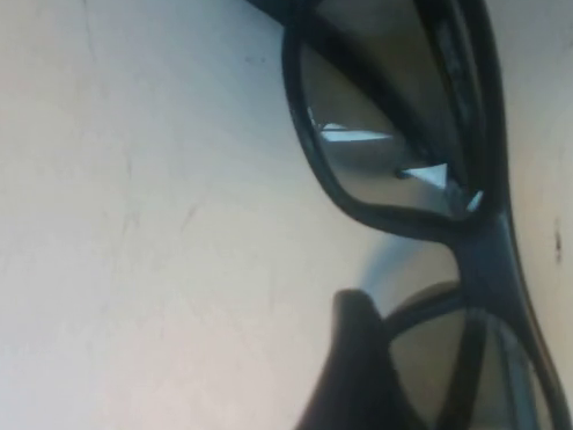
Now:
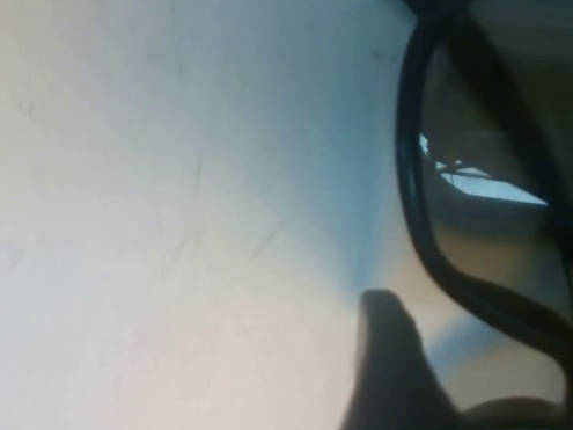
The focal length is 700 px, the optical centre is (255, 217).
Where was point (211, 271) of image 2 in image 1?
[151, 248]
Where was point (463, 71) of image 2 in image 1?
[320, 65]
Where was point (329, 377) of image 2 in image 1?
[259, 320]
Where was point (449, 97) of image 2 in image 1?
[314, 86]
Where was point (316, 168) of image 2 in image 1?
[222, 154]
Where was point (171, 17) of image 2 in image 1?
[90, 52]
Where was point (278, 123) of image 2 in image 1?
[186, 123]
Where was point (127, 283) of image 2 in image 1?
[86, 267]
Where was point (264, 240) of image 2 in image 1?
[190, 217]
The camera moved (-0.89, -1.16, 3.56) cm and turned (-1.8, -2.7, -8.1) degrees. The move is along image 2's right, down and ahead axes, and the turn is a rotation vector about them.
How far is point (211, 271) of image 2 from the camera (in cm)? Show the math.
Same point in image 1: (151, 248)
Lens distortion: small
Without the rotation = (151, 248) rotated by (1.8, 2.7, 8.1) degrees = (183, 213)
Disparity in y = 213 - 271 = -58 px
Pixels from centre = 213 - 217 = -4 px
Depth = (focal length * move down - pixels from centre * move ahead) / disparity = (700 * (-1.16) - (-4) * 3.56) / (-58) = (-812 - (-14.24)) / (-58) = -797.76 / (-58) = 13.8 cm
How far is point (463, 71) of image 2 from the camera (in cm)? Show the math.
Same point in image 1: (320, 65)
Lens distortion: small
Without the rotation = (320, 65) rotated by (1.8, 2.7, 8.1) degrees = (377, 54)
Disparity in x = 377 - 463 = -86 px
Pixels from centre = 377 - 255 = 122 px
Depth = (focal length * move right - pixels from centre * move ahead) / disparity = (700 * (-0.89) - 122 * 3.56) / (-86) = (-623 - 434.32) / (-86) = -1057.32 / (-86) = 12.3 cm
